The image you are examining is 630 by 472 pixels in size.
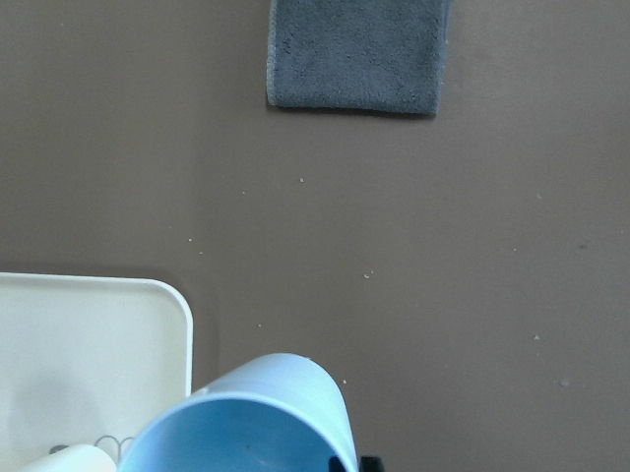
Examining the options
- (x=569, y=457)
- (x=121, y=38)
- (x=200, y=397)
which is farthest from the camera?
(x=121, y=38)

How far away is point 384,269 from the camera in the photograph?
324 millimetres

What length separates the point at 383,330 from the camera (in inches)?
12.71

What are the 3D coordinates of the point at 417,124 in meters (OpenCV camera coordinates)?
(0.072, -0.078, 0.323)

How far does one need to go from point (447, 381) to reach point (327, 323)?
0.092 metres

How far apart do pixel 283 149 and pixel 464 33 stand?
152 millimetres

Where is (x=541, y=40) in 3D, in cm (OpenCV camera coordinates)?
(15.6, -13.4, 31.3)

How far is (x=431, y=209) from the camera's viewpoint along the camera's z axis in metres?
0.320

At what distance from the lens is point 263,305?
1.098 feet

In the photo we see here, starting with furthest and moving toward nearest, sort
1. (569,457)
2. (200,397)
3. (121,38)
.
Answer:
1. (121,38)
2. (569,457)
3. (200,397)

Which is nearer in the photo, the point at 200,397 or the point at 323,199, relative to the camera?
the point at 200,397

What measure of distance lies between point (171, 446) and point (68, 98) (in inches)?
11.63

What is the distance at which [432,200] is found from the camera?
320 millimetres

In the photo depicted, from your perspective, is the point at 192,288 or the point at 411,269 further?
the point at 192,288

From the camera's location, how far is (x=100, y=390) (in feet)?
1.144

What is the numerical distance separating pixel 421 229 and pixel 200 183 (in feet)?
0.548

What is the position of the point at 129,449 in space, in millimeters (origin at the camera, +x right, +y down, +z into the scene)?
(-69, 79, 167)

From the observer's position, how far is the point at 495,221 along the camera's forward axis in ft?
1.032

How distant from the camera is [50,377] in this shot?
13.95 inches

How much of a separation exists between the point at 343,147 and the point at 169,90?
0.140 metres

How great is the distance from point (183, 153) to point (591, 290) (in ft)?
1.000

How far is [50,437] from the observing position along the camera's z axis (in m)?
0.353
